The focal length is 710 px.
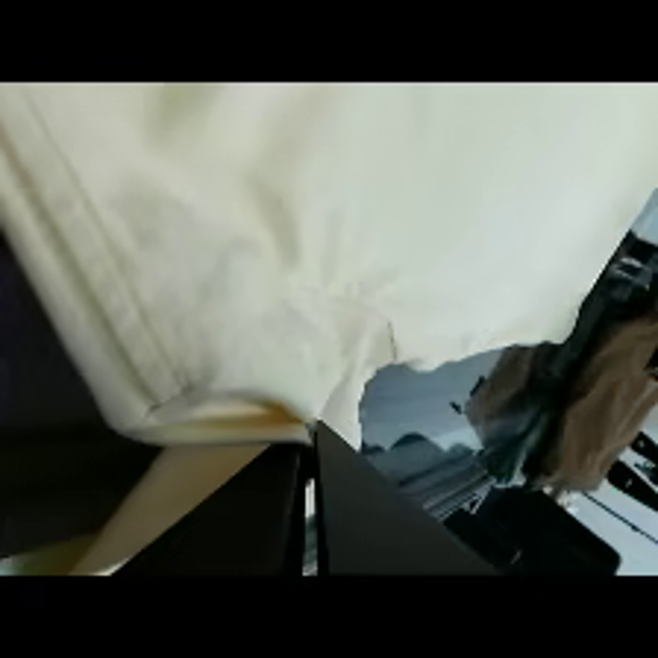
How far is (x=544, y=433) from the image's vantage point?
0.915m

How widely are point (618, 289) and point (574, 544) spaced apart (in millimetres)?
1195

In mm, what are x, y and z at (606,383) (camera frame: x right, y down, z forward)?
(353, 51, 831)

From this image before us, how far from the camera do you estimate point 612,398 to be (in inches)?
33.44

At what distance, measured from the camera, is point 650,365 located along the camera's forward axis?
0.828m

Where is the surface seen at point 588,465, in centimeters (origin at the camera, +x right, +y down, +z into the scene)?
(36.7, 16.3, 91.7)

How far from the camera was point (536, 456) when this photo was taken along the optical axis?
3.068 feet

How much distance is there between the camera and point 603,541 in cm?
175.6

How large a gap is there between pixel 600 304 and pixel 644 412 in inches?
9.39

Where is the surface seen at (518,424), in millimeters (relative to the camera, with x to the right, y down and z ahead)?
(250, 100, 834)

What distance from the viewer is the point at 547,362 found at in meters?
0.772

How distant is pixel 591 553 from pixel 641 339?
1136 millimetres

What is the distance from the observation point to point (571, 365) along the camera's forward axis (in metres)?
0.832

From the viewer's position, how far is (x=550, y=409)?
2.920 ft

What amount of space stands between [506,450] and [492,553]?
0.238 meters

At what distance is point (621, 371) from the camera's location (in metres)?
0.823
